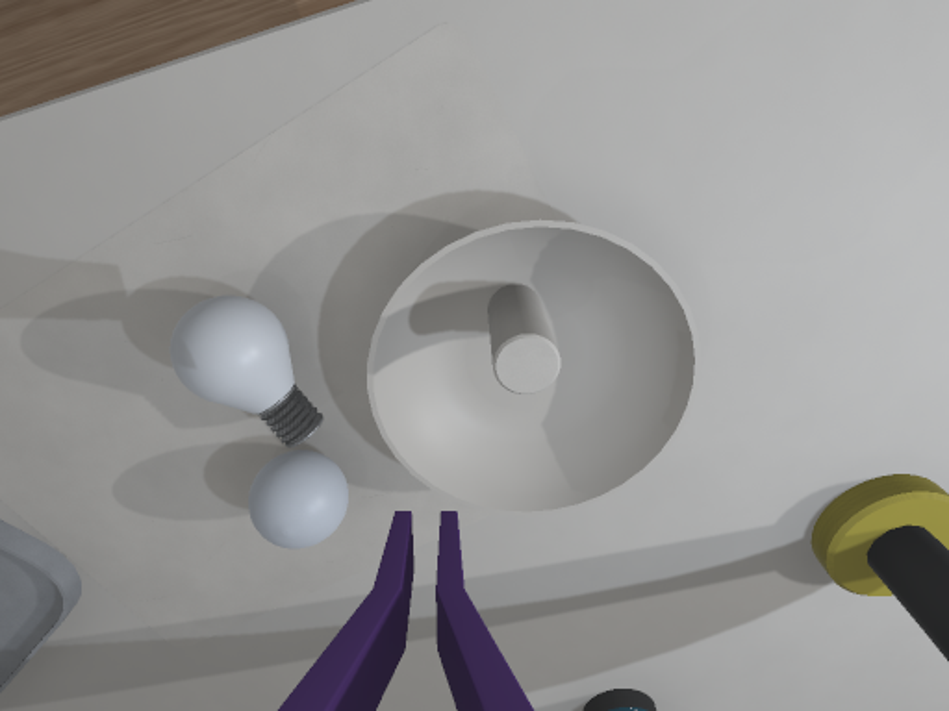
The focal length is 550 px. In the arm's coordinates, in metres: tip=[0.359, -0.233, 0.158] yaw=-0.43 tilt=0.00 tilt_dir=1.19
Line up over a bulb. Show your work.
Bulb: pixel (243, 363)
Where the gripper would land: (447, 319)
Error right in the picture: about -0.094 m
Error up in the picture: about -0.006 m
Picture right, in the arm's axes = (cos(yaw), sin(yaw)) = (cos(-0.43), sin(-0.43)) = (0.909, -0.417)
Picture up, in the arm's axes = (-sin(yaw), cos(yaw)) = (0.417, 0.909)
Move = error right * picture right + error up * picture up = -0.094 * (0.909, -0.417) + (-0.006) * (0.417, 0.909) = (-0.088, 0.034) m
Goal = tip + move = (0.359, -0.233) + (-0.088, 0.034) = (0.271, -0.199) m
Distance to move = sqrt((-0.088)^2 + 0.034^2) = 0.094 m
Lined up before the move (within 0.02 m)? 0.094 >= 0.02, so no
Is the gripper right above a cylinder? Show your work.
Cylinder: pixel (521, 341)
Where the gripper would land: (447, 319)
Error right in the picture: about 0.034 m
Error up in the picture: about 0.018 m, ignoring height (the point only appears below the landing spot because of the viewpoint)
Picture right, in the arm's axes = (cos(yaw), sin(yaw)) = (cos(-0.43), sin(-0.43)) = (0.909, -0.417)
Picture up, in the arm's axes = (-sin(yaw), cos(yaw)) = (0.417, 0.909)
Move = error right * picture right + error up * picture up = 0.034 * (0.909, -0.417) + 0.018 * (0.417, 0.909) = (0.038, 0.002) m
Goal = tip + move = (0.359, -0.233) + (0.038, 0.002) = (0.397, -0.231) m
Distance to move = sqrt(0.038^2 + 0.002^2) = 0.038 m
Lined up (within 0.02 m)? 0.038 >= 0.02, so no
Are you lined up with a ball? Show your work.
Ball: pixel (299, 498)
Where the gripper would land: (447, 319)
Error right in the picture: about -0.078 m
Error up in the picture: about -0.087 m
Picture right, in the arm's axes = (cos(yaw), sin(yaw)) = (cos(-0.43), sin(-0.43)) = (0.909, -0.417)
Picture up, in the arm's axes = (-sin(yaw), cos(yaw)) = (0.417, 0.909)
Move = error right * picture right + error up * picture up = -0.078 * (0.909, -0.417) + (-0.087) * (0.417, 0.909) = (-0.107, -0.047) m
Goal = tip + move = (0.359, -0.233) + (-0.107, -0.047) = (0.252, -0.280) m
Distance to move = sqrt((-0.107)^2 + (-0.047)^2) = 0.117 m
Lined up (within 0.02 m)? 0.117 >= 0.02, so no
